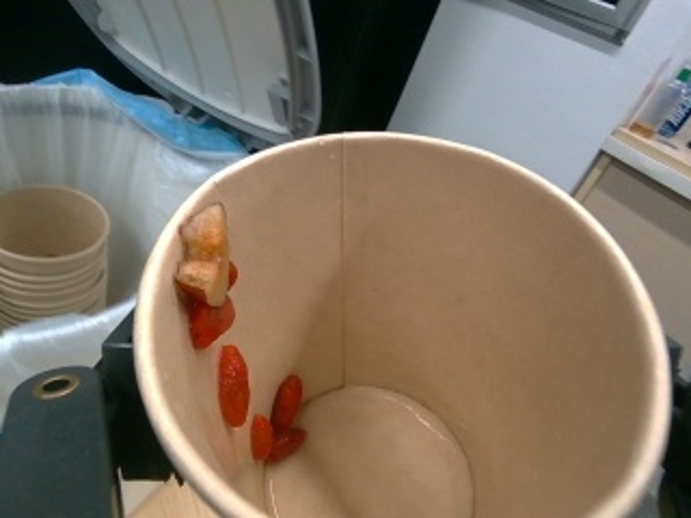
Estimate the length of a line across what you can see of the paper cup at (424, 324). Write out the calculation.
Real span ≈ 7.8 cm
Opposite edges: (134, 324), (659, 324)
Span in the image = 659 − 134 = 525 px
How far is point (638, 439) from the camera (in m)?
0.061
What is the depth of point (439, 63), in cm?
155.2
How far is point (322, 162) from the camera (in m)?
0.102
